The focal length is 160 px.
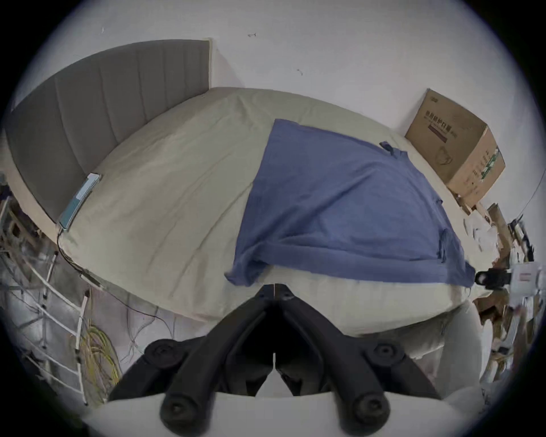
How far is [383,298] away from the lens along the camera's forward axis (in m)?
0.206

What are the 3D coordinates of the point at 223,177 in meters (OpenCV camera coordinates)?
(-0.095, -0.080, 0.296)

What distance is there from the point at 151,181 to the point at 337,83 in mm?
1131

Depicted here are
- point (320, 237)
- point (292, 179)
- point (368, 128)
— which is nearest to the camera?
point (320, 237)

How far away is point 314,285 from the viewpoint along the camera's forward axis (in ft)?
0.694

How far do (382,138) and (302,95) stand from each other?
58.4 centimetres

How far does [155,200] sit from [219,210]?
13.0 centimetres

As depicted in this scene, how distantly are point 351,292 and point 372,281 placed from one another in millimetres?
50

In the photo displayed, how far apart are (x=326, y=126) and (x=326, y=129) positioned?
0.036m

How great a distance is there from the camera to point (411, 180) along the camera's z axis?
41.5 cm

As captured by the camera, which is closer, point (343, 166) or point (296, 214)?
point (296, 214)

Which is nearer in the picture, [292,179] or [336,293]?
[336,293]

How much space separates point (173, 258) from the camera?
7.75 inches

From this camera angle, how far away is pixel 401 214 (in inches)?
12.33

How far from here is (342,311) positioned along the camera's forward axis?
193 mm

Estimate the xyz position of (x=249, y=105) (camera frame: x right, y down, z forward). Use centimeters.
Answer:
(-10.2, -49.6, 58.8)

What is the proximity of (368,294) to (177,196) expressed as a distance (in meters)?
0.362

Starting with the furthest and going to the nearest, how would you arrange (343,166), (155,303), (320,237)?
(343,166)
(320,237)
(155,303)

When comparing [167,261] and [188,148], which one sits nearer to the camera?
[167,261]

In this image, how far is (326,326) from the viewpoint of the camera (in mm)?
62

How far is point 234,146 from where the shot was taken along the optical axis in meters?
0.365

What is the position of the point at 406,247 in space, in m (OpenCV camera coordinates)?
(0.279, 0.060, 0.260)

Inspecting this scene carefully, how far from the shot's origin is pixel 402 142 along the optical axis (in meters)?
0.752
